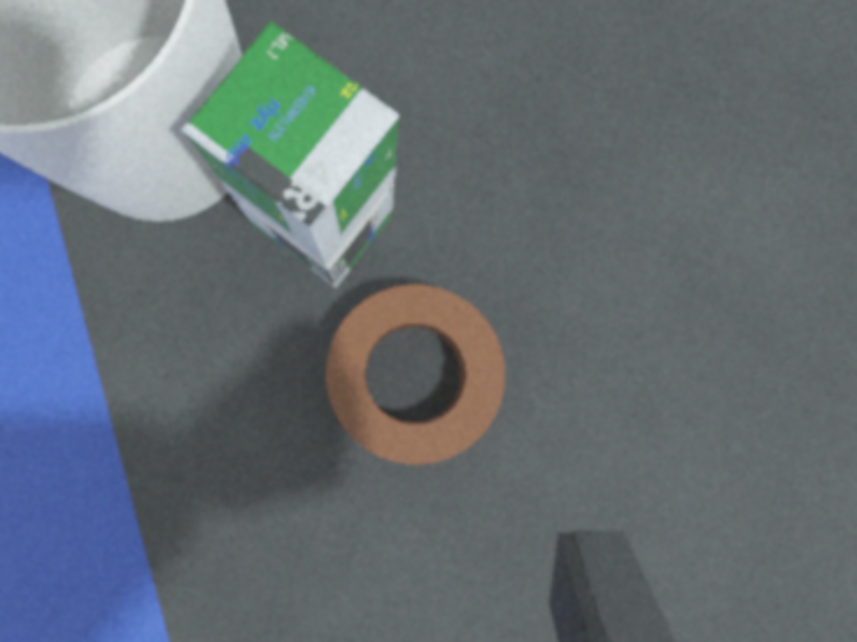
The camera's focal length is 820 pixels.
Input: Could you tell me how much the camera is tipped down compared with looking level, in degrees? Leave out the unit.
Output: 84
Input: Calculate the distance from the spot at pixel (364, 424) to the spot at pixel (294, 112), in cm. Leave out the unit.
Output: 11.3
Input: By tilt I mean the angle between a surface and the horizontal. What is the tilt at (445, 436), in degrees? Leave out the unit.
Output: 0
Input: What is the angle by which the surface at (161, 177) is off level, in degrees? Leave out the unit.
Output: 88
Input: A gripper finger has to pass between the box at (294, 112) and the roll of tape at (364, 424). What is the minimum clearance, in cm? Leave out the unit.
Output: 1.1
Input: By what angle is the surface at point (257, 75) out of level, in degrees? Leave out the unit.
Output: 0
